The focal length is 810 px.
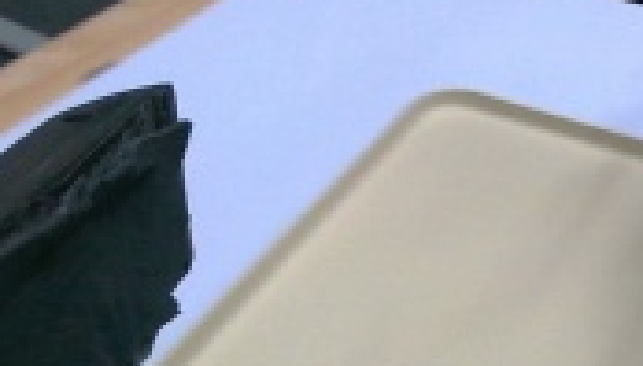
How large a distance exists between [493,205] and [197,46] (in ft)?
0.891

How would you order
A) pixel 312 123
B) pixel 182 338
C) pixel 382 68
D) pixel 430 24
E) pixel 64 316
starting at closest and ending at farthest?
1. pixel 64 316
2. pixel 182 338
3. pixel 312 123
4. pixel 382 68
5. pixel 430 24

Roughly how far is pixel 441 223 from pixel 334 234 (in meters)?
0.058

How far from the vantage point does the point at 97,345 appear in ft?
0.273

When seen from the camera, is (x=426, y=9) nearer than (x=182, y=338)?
No

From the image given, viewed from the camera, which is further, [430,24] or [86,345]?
[430,24]

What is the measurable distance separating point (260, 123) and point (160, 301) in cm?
44.1

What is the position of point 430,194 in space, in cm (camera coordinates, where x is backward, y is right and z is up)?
(-46.1, 6.3, -0.6)

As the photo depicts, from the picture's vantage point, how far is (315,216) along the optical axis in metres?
0.448

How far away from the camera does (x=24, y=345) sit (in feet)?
0.238

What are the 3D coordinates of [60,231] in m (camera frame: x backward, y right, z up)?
(-0.076, -0.022, -0.004)

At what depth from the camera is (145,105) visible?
8.9 cm

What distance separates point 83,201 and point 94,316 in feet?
0.037

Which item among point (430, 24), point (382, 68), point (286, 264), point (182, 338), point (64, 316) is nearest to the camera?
point (64, 316)

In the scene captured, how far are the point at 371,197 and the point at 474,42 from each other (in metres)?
0.184

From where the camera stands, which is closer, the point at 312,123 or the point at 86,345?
the point at 86,345

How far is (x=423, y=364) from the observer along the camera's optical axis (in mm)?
375

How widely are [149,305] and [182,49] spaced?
536 mm

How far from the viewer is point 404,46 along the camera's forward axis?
1.925 feet

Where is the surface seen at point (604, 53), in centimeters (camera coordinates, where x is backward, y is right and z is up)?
(-55.7, 20.5, 9.3)

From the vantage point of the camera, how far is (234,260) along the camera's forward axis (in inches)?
17.37

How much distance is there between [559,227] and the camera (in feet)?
1.408

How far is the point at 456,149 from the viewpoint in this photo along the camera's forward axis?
48.9 cm
